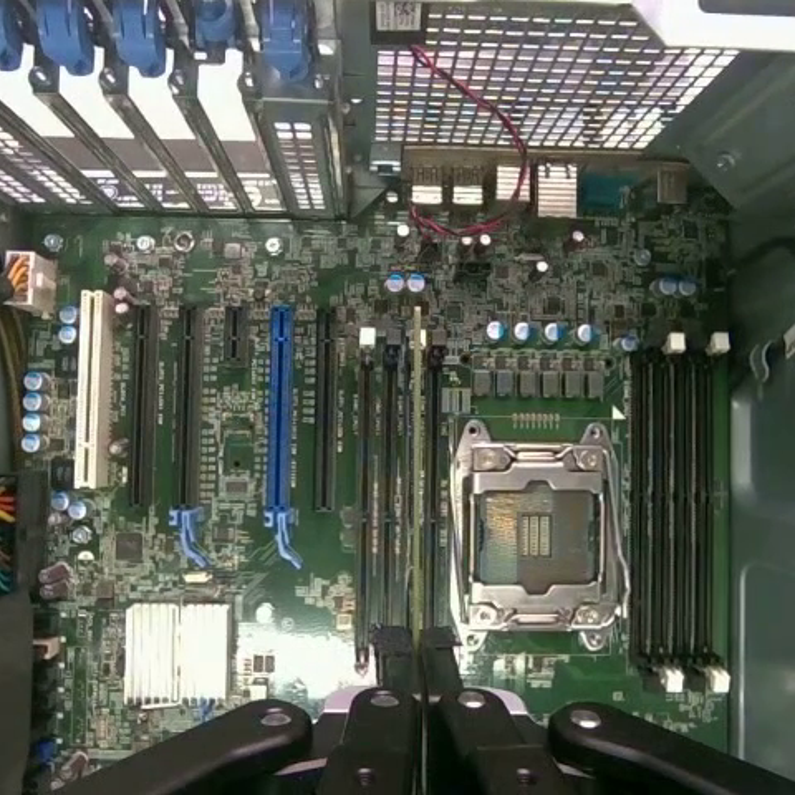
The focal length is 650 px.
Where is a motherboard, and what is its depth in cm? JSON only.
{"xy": [312, 434], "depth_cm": 29.5}
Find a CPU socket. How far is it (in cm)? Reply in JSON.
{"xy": [537, 562], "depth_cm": 29.3}
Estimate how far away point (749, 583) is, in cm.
28.7
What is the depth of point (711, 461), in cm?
29.7
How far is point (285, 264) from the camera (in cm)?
29.9
